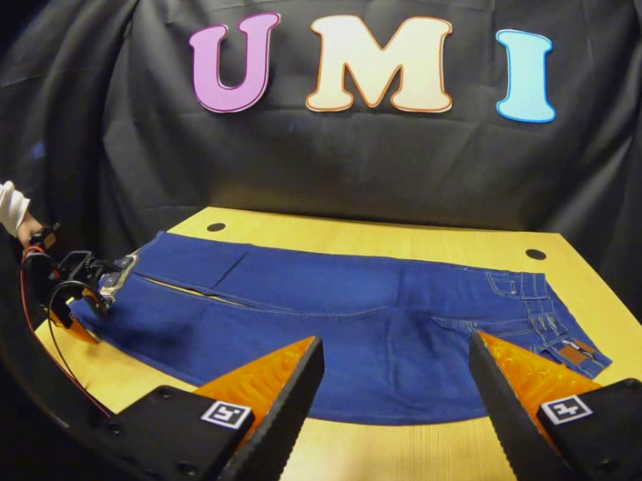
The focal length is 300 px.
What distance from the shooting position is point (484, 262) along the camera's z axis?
0.541 meters

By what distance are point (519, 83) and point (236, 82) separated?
0.710m

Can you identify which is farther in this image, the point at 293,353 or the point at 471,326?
the point at 471,326

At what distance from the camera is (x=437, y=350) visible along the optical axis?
1.170 feet

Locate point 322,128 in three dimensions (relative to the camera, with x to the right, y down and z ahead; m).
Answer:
(-0.006, -0.297, 0.647)

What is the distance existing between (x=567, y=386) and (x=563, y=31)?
0.903 meters

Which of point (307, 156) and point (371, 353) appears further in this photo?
point (307, 156)

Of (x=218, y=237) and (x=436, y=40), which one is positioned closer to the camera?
(x=436, y=40)

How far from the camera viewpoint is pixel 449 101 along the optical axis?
0.545 meters

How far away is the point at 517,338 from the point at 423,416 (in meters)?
0.200

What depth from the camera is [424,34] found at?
482 millimetres

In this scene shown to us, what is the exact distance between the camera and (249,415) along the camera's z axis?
0.267 ft

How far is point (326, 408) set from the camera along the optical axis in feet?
0.976

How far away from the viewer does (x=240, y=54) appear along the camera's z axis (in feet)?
1.933

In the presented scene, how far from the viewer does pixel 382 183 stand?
68.1 cm

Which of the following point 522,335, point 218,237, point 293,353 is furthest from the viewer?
point 218,237

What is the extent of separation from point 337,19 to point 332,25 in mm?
24

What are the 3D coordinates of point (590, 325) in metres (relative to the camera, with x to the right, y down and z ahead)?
(0.432, 0.186, 0.314)

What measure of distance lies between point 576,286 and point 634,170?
51.6 centimetres

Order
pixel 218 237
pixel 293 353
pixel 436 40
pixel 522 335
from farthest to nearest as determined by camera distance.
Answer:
1. pixel 218 237
2. pixel 436 40
3. pixel 522 335
4. pixel 293 353

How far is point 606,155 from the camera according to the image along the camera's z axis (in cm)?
47.3

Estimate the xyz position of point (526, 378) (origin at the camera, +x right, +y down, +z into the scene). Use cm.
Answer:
(7.6, 6.8, 8.4)

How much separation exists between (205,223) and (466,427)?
2.600ft
